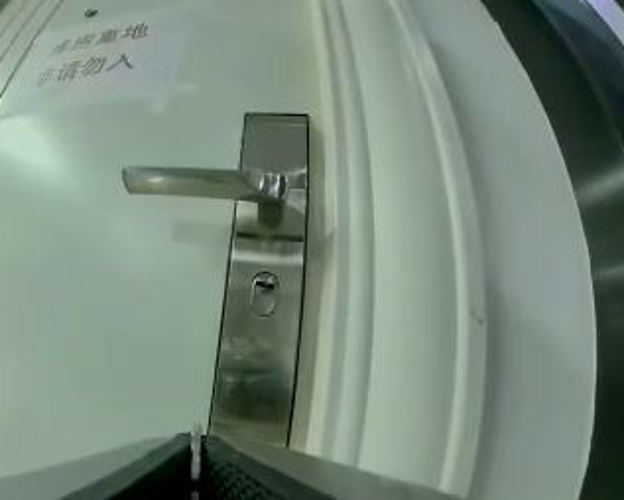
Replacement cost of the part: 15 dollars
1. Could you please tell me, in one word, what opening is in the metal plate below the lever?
Keyhole
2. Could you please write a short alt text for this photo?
A wide-angle close-up of a pale door with a silver lever handle, a metal lock plate and a sign in Chinese.
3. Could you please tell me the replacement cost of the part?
The replacement cost of the part is 15 dollars.
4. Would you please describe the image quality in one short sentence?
The image is a little soft, with wide-angle distortion and a slight greenish tint.
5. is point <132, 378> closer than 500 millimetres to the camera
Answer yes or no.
Yes.
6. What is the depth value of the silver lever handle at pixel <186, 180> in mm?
216 millimetres.
